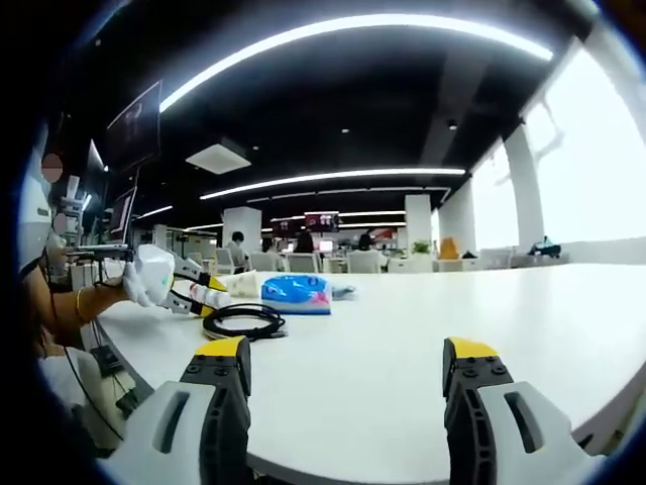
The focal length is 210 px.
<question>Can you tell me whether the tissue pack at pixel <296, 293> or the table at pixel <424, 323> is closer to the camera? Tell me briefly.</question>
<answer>Looks like the table.</answer>
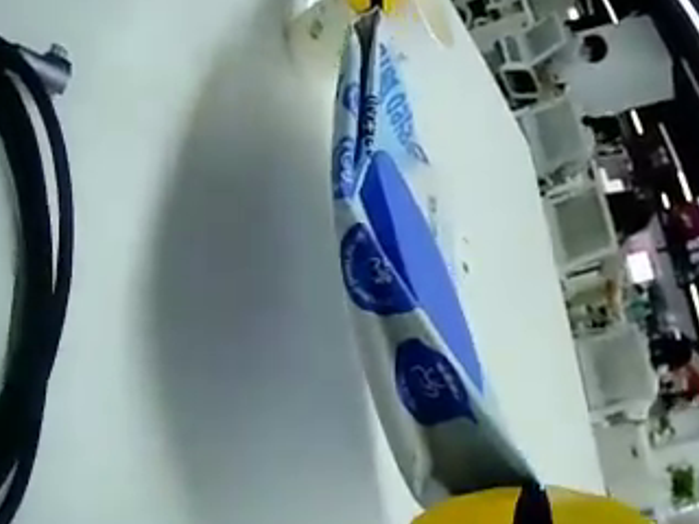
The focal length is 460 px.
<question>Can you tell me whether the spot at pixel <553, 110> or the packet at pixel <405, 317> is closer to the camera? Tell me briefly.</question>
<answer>Looks like the packet at pixel <405, 317>.</answer>
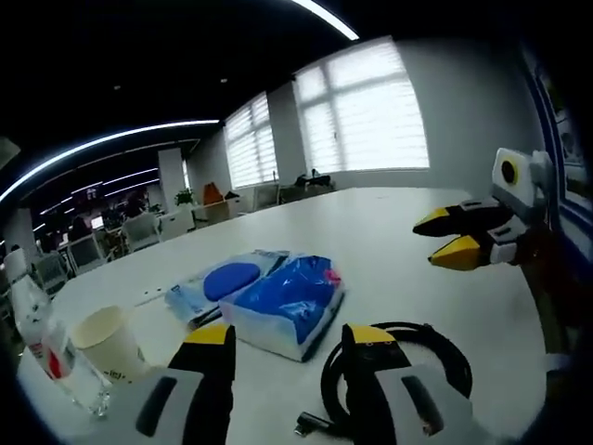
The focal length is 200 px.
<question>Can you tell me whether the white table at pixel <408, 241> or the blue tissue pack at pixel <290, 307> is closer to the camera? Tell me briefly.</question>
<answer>Looks like the blue tissue pack.</answer>
